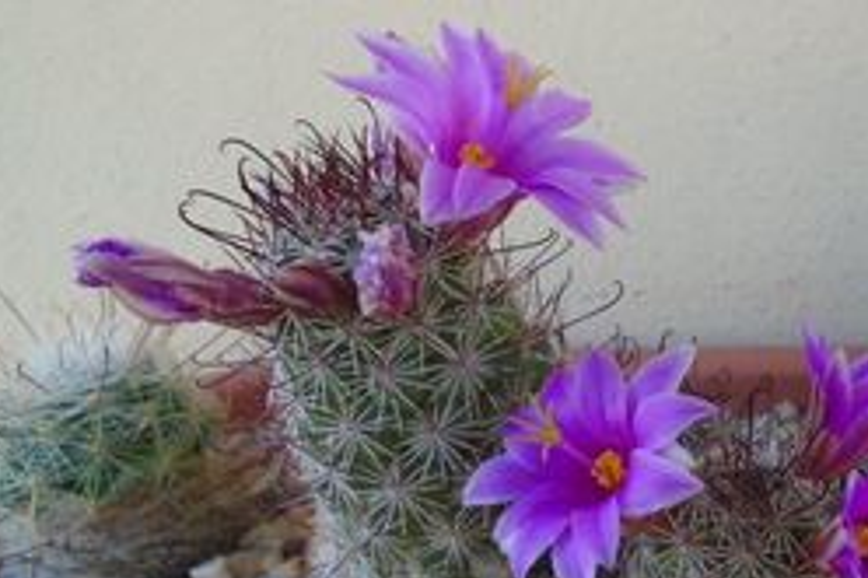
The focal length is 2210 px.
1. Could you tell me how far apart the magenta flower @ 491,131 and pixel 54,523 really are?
14.9 centimeters
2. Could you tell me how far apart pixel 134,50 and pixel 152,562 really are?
11.1 centimeters
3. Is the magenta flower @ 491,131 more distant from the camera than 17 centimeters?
yes
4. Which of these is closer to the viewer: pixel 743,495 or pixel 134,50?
pixel 743,495
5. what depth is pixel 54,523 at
40.9 centimeters
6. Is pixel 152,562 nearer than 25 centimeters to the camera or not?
no
